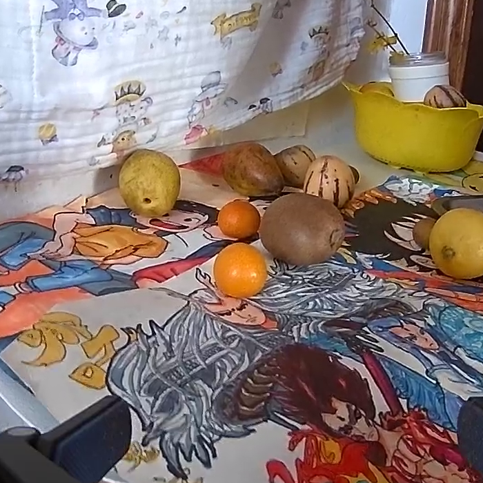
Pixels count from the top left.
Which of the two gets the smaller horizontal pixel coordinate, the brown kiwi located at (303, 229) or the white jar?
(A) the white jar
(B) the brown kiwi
(B)
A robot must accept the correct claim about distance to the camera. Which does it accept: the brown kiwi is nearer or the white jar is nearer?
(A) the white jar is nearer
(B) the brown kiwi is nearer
(B)
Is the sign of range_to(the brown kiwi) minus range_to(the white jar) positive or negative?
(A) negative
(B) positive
(A)
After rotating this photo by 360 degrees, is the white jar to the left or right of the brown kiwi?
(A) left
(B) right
(B)
